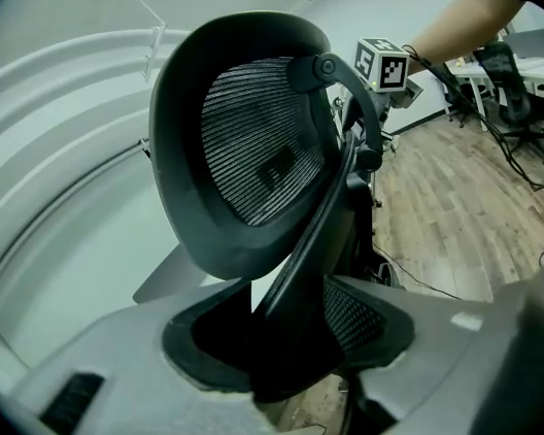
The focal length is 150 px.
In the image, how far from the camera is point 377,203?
4.580 feet

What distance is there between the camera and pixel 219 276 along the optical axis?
0.102 meters

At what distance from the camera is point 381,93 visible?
7.18 inches

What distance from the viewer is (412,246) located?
0.870 m

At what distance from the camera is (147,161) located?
984 millimetres

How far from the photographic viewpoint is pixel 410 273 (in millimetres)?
766

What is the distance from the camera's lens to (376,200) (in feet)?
4.642

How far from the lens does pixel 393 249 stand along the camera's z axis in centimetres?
97.5
